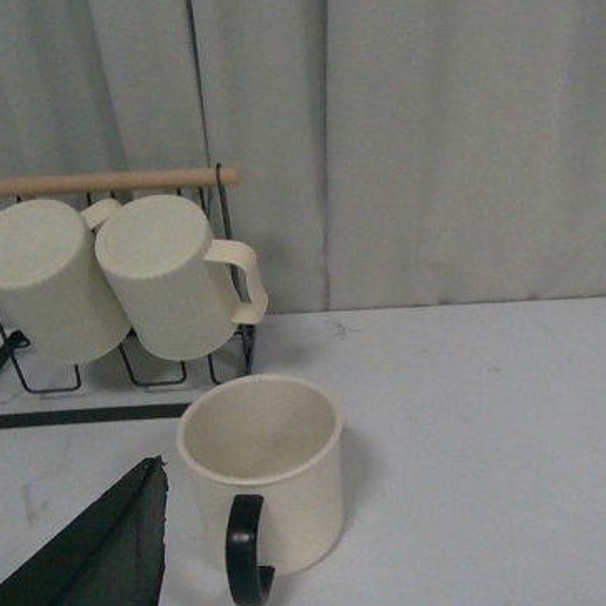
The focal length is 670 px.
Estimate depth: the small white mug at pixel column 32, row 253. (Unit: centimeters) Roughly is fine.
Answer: The camera is 41cm from the small white mug at pixel column 32, row 253.
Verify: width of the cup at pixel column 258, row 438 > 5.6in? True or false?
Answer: False
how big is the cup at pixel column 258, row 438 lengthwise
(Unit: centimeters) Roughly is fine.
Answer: Maybe 12cm.
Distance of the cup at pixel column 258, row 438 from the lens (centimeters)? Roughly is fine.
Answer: 43cm.
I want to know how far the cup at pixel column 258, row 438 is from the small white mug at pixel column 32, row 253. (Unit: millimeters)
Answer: Roughly 183mm in a straight line.
